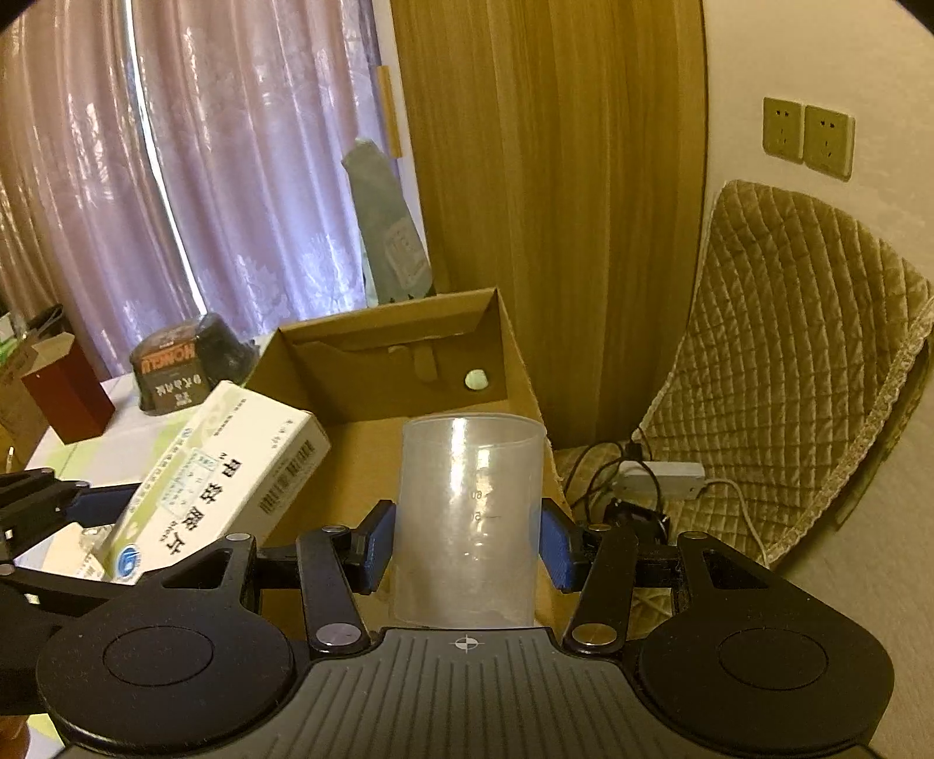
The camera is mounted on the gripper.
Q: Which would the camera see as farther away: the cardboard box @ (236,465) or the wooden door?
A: I think the wooden door.
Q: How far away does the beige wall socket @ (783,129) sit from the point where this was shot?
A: 39.2 centimetres or so.
